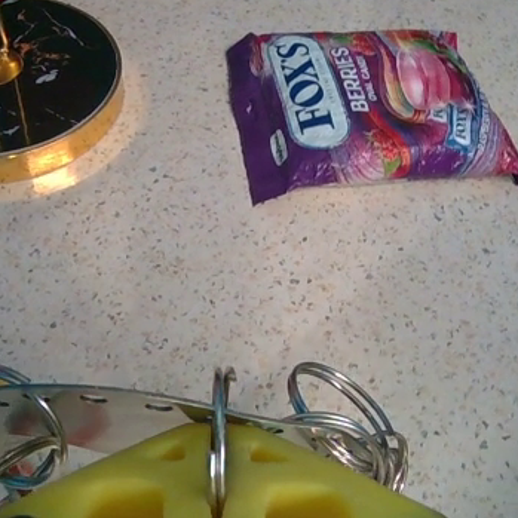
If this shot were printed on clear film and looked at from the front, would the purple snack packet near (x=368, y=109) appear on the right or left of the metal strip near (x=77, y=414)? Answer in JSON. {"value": "right"}
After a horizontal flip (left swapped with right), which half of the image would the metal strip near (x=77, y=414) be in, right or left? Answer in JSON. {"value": "right"}
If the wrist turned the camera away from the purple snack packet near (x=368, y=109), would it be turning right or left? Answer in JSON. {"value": "left"}
